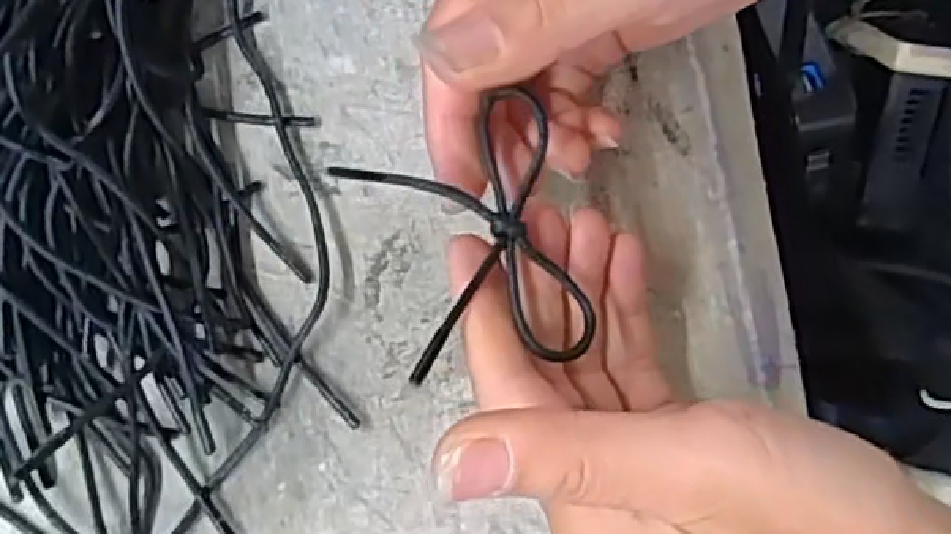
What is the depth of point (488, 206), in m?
0.226
